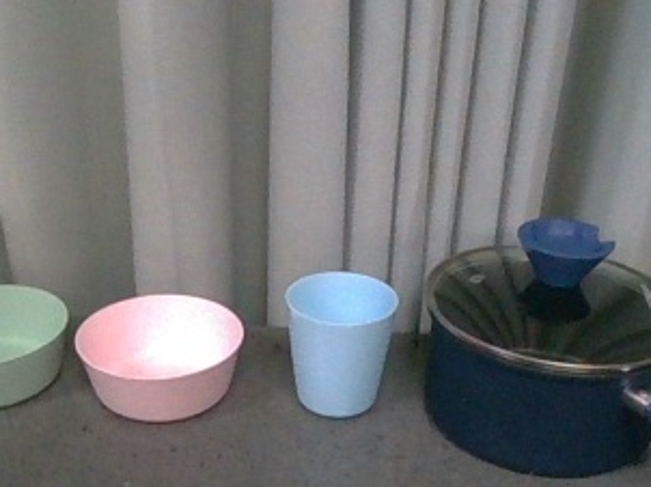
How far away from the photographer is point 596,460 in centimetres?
54.1

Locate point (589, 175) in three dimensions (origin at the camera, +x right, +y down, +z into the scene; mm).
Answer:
(199, -50, 673)

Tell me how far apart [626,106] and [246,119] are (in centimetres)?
27.4

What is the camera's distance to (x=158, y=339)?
0.655 meters

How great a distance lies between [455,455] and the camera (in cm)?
56.3

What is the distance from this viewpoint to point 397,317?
70.2 cm

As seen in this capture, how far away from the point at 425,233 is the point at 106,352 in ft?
0.846

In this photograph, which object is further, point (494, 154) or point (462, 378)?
point (494, 154)

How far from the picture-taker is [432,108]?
0.622 meters

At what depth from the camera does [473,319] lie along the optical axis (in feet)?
1.809

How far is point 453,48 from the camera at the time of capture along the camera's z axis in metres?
0.597

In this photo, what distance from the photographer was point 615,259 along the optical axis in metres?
0.679

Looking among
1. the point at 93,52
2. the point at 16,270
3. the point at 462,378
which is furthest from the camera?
the point at 16,270

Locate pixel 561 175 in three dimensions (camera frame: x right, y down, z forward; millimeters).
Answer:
(178, -50, 675)

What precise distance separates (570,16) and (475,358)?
0.236 m

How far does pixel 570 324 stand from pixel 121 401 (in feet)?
0.987

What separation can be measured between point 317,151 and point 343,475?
0.235 meters

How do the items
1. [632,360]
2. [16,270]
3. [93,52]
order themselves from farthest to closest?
[16,270], [93,52], [632,360]

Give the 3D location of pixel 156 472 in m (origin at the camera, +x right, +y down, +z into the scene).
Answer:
(-0.108, 0.146, 0.531)

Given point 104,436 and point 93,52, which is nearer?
point 104,436

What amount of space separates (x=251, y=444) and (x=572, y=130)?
1.085 feet

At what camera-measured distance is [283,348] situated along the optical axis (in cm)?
68.0

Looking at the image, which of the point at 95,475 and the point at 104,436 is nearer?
the point at 95,475
